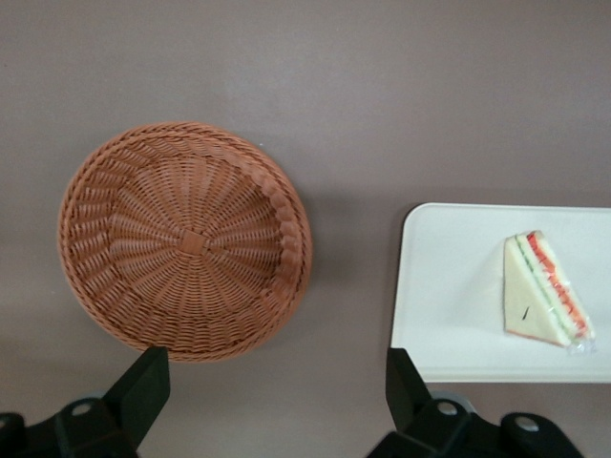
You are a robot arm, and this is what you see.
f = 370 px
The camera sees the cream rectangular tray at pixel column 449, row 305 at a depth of 52.1cm.
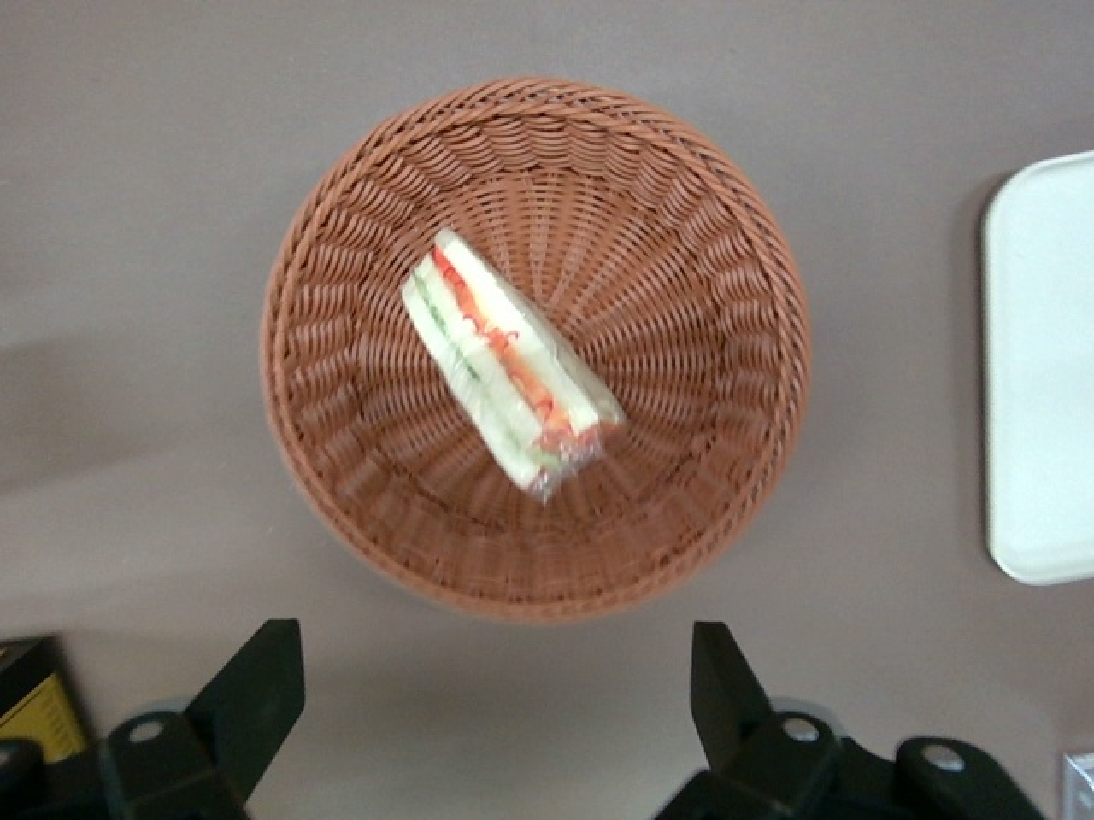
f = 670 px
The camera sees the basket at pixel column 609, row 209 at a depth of 36.8cm.
